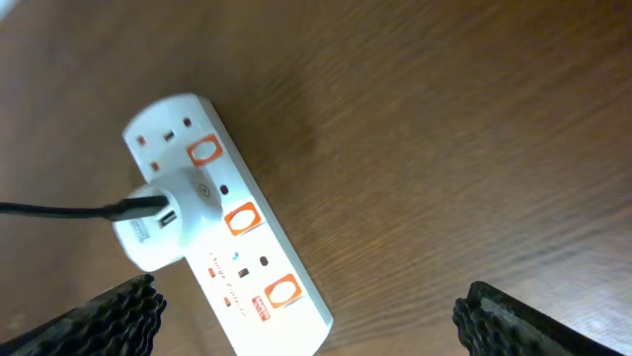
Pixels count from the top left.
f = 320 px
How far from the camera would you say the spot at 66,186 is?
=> 29.3 centimetres.
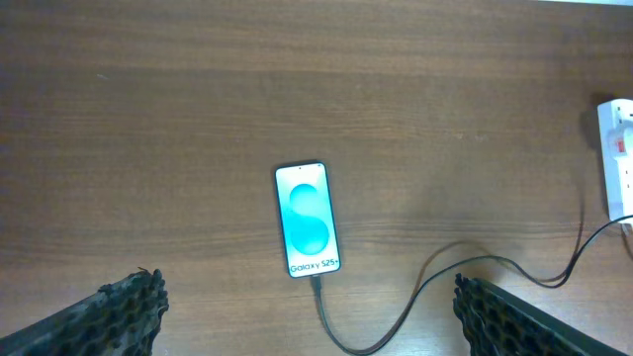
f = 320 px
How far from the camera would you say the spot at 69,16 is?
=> 46.1 centimetres.
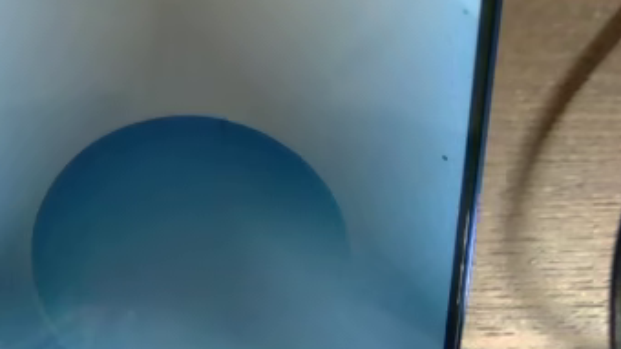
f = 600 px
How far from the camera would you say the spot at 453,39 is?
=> 7.3 centimetres.
